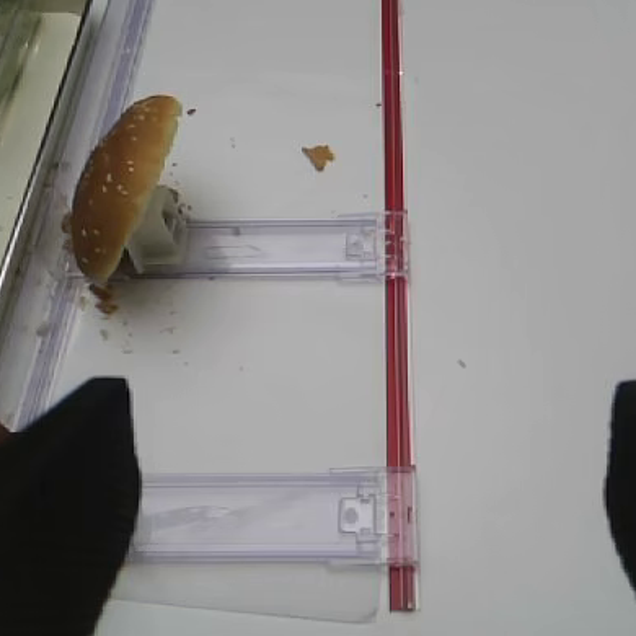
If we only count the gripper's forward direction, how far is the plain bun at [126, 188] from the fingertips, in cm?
Estimated 21.8 cm.
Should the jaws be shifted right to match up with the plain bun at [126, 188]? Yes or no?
no
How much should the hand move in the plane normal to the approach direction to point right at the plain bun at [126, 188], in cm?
Go 10.2 cm to the left and 3.6 cm down.
